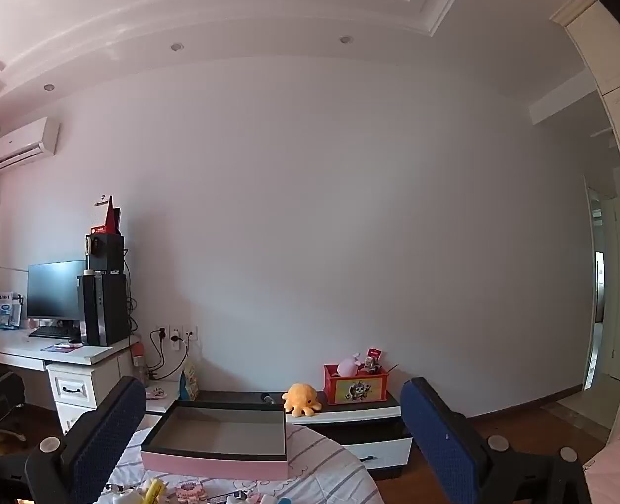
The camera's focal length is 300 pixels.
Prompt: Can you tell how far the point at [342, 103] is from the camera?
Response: 71.8 in

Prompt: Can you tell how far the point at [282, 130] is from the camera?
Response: 69.3 in

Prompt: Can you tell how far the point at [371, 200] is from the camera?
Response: 69.9 in

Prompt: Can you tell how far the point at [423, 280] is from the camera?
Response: 69.5 in

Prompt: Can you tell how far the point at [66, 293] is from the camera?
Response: 53.0 in

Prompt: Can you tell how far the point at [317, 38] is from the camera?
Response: 63.7 in

